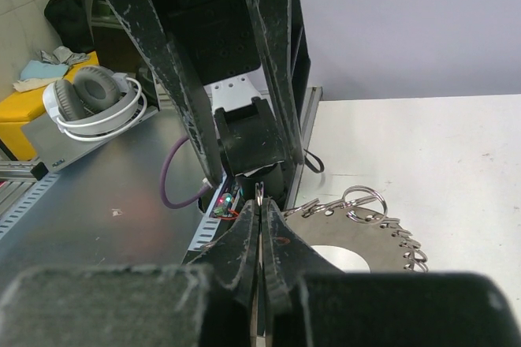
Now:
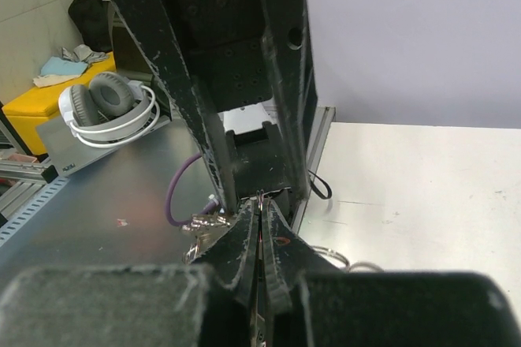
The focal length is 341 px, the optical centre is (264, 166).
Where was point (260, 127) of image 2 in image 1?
[250, 103]
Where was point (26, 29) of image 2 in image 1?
[2, 33]
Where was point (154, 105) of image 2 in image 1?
[141, 96]
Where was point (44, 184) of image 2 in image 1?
[34, 181]
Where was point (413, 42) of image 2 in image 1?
[394, 16]
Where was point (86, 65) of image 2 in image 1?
[67, 66]
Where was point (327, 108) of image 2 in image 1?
[314, 88]
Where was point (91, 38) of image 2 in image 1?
[71, 39]
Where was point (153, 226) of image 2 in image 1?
[148, 213]
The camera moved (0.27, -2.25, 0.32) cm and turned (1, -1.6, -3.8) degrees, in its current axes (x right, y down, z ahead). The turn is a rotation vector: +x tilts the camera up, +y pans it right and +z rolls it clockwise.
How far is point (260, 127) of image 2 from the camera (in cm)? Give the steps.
Same point in image 1: (250, 103)
Lens distortion: small
Without the rotation = (250, 103) rotated by (-1, 1.6, 3.8) degrees = (264, 109)
Shift in y = 109 - 127 = -18 px
Pixels from centre = 109 - 166 = -57 px
Depth = (focal length · move down - pixels from centre · move ahead) / shift = (341 · (-2.25) - (-57) · 0.32) / (-18) = (-767.25 - (-18.24)) / (-18) = -749.01 / (-18) = 41.6 cm
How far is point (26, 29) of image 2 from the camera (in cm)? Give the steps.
Same point in image 1: (2, 33)
Lens distortion: small
Without the rotation = (2, 33) rotated by (-1, 1.6, 3.8) degrees = (27, 26)
Shift in y = 26 - 29 = -3 px, too small to triangulate
Estimated depth ≈ 219.3 cm
